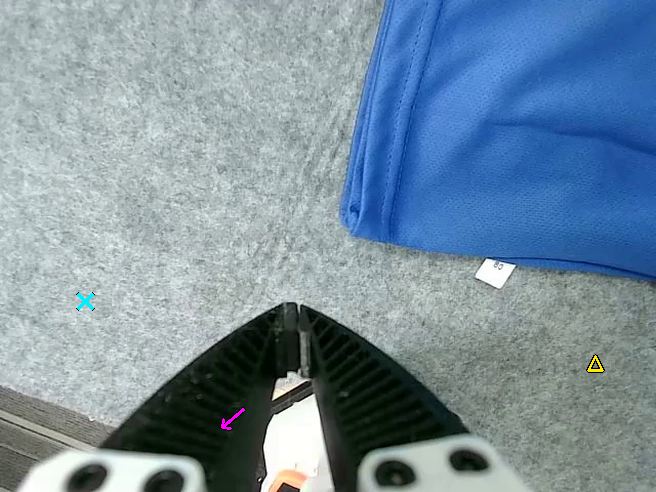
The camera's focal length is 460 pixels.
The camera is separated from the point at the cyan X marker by 23.4 cm.
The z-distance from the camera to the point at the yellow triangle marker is 22.8 cm.
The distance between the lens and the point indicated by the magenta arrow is 8.6 cm.
